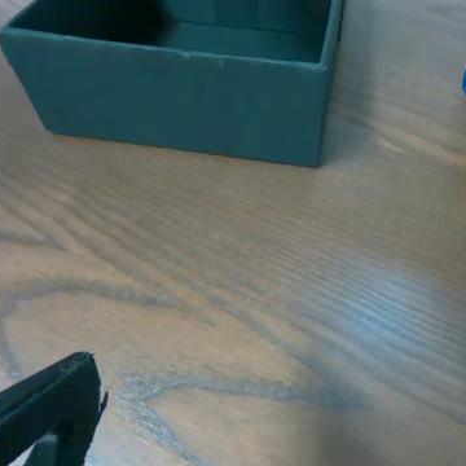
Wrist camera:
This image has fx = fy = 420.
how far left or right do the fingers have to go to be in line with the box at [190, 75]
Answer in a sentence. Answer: The horizontal offset in the image from the tool tip to the box at [190, 75] is 64 millimetres left.
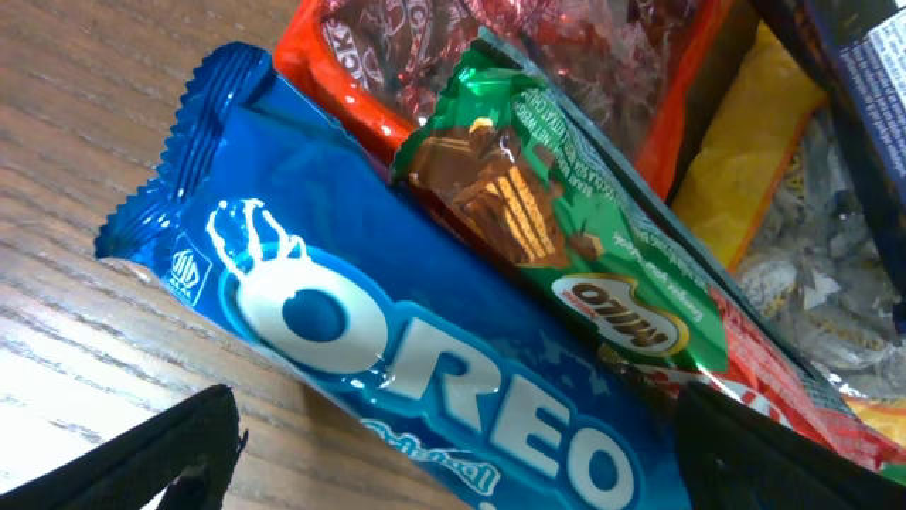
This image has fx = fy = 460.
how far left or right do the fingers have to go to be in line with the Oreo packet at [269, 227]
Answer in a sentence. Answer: The horizontal offset in the image from the tool tip to the Oreo packet at [269, 227] is 30 millimetres left.
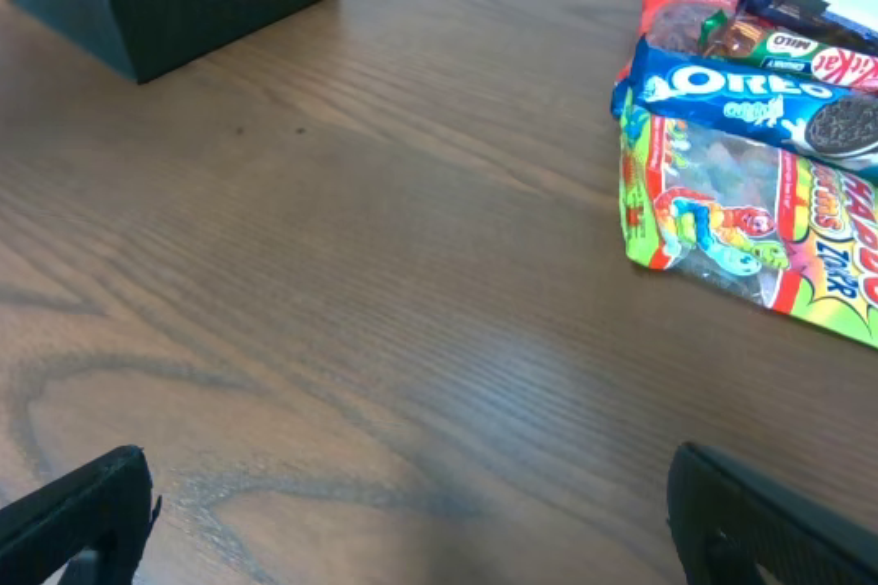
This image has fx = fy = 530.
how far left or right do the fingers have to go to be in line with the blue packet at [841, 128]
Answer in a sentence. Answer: The horizontal offset in the image from the tool tip to the blue packet at [841, 128] is 249 millimetres right.
